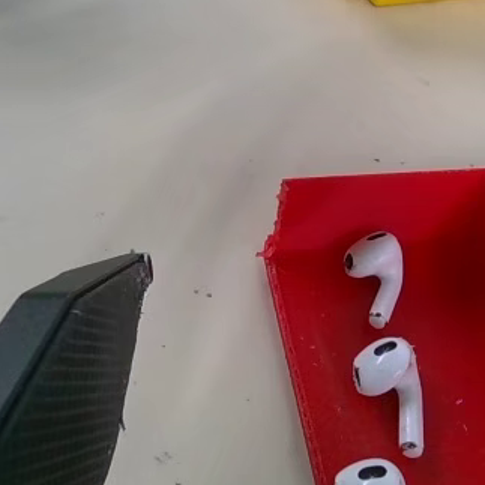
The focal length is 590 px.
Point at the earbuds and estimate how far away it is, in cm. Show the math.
Position in the image: (389, 263)
Opposite edges: (363, 237), (395, 305)
Apparent size = √((395 − 363)² + (305 − 237)²) = 75 px
Real size ≈ 2.5 cm
Depth = focal length × real size / apparent size = 590 × 2.5 / 75 = 19.7 cm
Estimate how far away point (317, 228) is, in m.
0.201
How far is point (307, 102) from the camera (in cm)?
28.4
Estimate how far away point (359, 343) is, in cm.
19.3
